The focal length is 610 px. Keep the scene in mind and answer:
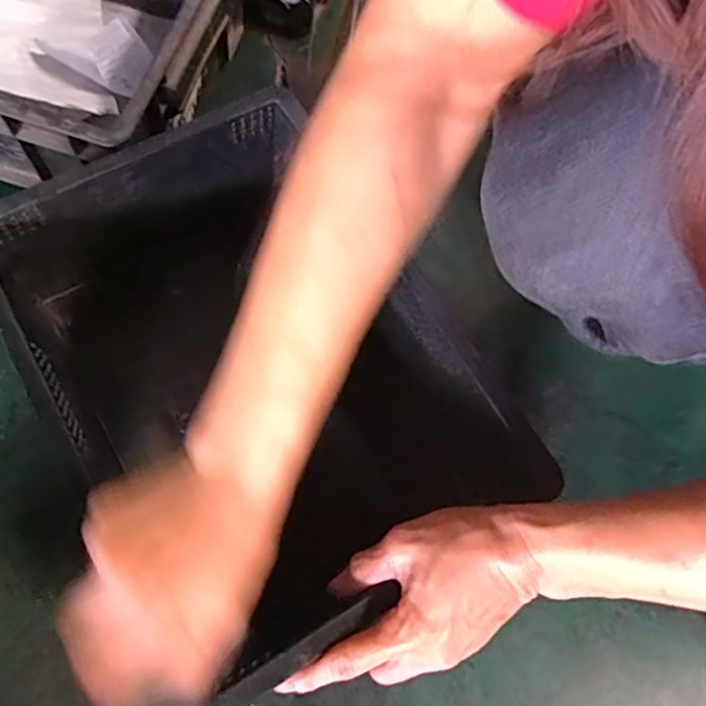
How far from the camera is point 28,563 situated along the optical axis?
16.71 inches

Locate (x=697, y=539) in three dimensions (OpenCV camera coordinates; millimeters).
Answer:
(143, 78, 269)

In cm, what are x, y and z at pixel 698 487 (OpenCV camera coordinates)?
(15.6, 6.1, 29.2)

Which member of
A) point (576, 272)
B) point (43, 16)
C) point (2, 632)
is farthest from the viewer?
point (43, 16)

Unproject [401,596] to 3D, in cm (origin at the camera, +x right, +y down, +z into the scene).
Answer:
(2.4, 12.7, 32.5)

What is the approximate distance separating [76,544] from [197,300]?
0.683ft

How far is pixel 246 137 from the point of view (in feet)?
1.479

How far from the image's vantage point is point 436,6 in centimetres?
23.5

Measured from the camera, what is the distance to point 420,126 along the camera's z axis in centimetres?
26.3

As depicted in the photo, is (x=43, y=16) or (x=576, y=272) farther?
(x=43, y=16)

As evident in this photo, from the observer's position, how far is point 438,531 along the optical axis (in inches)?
12.83

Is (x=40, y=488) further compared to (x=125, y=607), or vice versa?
(x=40, y=488)

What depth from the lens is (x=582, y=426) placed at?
0.510 m

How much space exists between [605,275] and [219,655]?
233mm

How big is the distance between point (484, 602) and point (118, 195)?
0.351 m

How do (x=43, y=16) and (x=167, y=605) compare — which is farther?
(x=43, y=16)

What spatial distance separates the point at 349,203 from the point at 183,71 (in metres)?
0.268

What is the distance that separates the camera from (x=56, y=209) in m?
0.401

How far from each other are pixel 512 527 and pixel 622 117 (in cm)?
19.9

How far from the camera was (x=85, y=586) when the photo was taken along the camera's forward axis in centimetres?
27.0

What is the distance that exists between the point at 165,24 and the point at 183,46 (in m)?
0.193

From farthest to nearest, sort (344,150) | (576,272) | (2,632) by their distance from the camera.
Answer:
(2,632), (344,150), (576,272)

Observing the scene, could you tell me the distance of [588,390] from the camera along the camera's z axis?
52.0 cm
